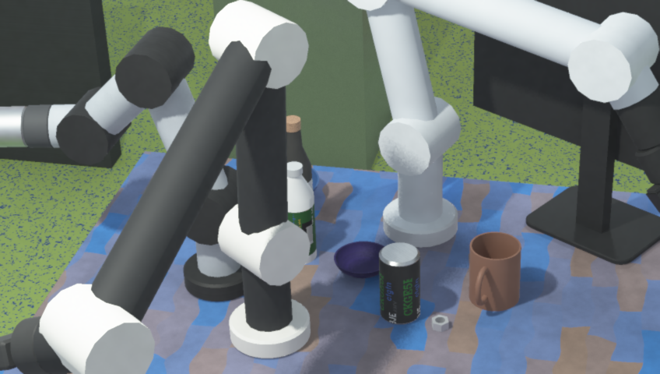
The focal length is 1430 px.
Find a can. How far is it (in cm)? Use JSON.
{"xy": [399, 283], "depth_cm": 228.0}
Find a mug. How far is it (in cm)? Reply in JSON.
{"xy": [494, 271], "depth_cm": 230.8}
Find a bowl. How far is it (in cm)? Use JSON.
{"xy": [359, 259], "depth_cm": 248.7}
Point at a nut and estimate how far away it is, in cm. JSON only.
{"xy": [440, 323], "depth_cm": 230.3}
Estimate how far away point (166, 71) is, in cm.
220.0
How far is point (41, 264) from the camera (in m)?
3.767
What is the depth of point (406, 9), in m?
2.355
